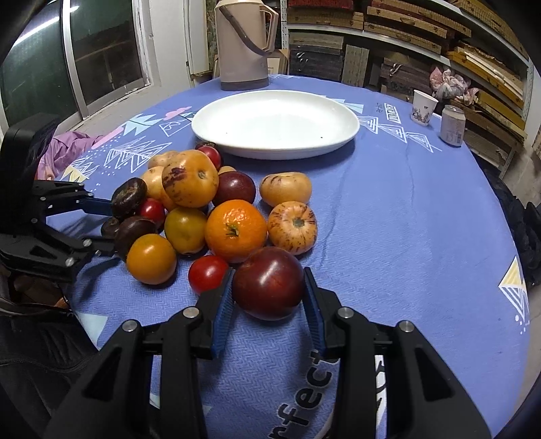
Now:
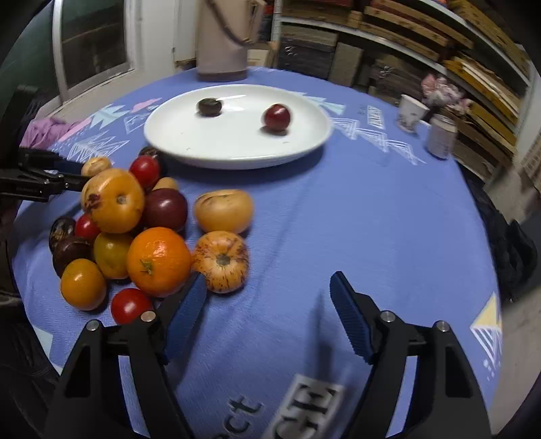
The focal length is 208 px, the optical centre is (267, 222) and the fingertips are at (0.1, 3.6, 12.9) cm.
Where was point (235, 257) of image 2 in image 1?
[308, 219]
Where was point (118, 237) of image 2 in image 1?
[192, 212]
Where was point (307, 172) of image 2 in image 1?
[344, 161]
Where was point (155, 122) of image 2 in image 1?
[203, 122]
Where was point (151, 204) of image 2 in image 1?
[222, 183]
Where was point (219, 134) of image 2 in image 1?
[264, 130]
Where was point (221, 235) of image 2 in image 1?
[294, 203]
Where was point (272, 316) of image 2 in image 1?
[339, 273]
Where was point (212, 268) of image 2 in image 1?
[291, 229]
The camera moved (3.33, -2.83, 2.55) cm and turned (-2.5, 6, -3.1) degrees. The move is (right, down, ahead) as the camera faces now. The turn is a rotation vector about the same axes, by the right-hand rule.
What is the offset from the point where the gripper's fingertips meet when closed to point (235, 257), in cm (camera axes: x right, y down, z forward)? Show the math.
Same point in image 1: (308, 219)
Lens distortion: small
Corrected for the turn = (308, 219) rotated by (2.5, -6, 3.1) degrees = (286, 212)
Shift in x = 286 - 235 = 51 px
Pixels from centre = 286 - 267 = 19 px
Depth = (focal length * move right - pixels from centre * move ahead) / shift = (208 * 3.33 - 19 * 2.55) / 51 = (692.64 - 48.45) / 51 = 644.19 / 51 = 12.6 cm
Right of the camera = (x - centre x) * depth / focal length = (235 - 267) * 12.6 / 208 = -1.9 cm
Down from the camera = (y - centre y) * depth / focal length = (257 - 222) * 12.6 / 208 = 2.1 cm
From the fingertips = (right, down, depth) - fingertips = (-1.9, 2.1, 12.6) - (0.1, 3.6, 12.9) = (-2.0, -1.5, -0.3) cm
Between the fingers? maybe
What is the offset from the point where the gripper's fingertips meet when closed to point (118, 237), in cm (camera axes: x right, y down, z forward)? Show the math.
Same point in image 1: (192, 212)
Lens distortion: too large to triangulate
Estimated depth ≈ 11.7 cm
Right of the camera ≈ -10.3 cm
Down from the camera ≈ 1.0 cm
From the fingertips = (right, down, depth) - fingertips = (-10.3, 1.0, 11.7) - (0.1, 3.6, 12.9) = (-10.4, -2.6, -1.2) cm
Between the fingers? no
